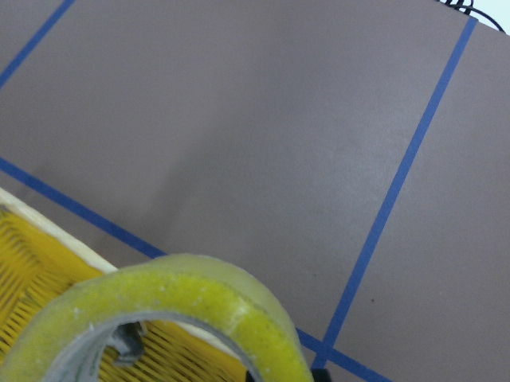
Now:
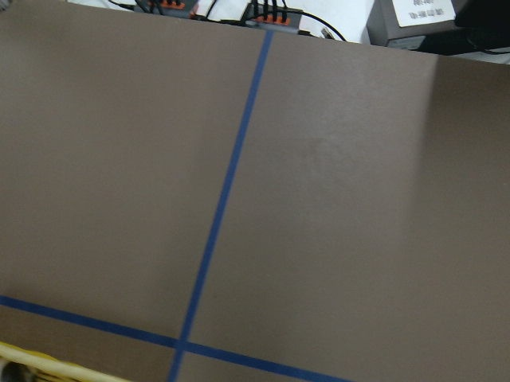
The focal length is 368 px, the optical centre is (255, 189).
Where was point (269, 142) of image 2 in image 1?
[460, 129]
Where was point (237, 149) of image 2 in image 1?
[422, 124]
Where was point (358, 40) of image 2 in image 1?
out of view
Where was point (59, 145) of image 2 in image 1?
[214, 48]
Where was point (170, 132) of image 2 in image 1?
[348, 79]
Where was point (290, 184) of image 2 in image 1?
[476, 184]
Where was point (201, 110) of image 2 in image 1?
[388, 67]
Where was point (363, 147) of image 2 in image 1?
out of view
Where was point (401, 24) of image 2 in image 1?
out of view
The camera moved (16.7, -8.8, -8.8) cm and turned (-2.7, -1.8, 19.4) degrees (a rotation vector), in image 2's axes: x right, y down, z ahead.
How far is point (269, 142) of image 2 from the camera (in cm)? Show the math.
Match in image 1: (460, 129)
Lens distortion: small
With the camera's turn undone = (460, 129) rotated by (2.7, 1.8, -19.4) degrees = (442, 41)
Parallax in x = 442 - 269 = 173 px
Pixels from centre = 442 - 255 = 187 px
Depth = (focal length * move right - pixels from centre * move ahead) / parallax = (368 * 16.7 - 187 * (-8.8)) / 173 = (6145.6 - (-1645.6)) / 173 = 7791.2 / 173 = 45.0 cm
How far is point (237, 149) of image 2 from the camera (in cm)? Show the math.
Match in image 1: (422, 124)
Lens distortion: small
With the camera's turn undone = (422, 124) rotated by (2.7, 1.8, -19.4) degrees = (403, 50)
Parallax in x = 403 - 237 = 166 px
Pixels from centre = 403 - 255 = 148 px
Depth = (focal length * move right - pixels from centre * move ahead) / parallax = (368 * 16.7 - 148 * (-8.8)) / 166 = (6145.6 - (-1302.4)) / 166 = 7448 / 166 = 44.9 cm
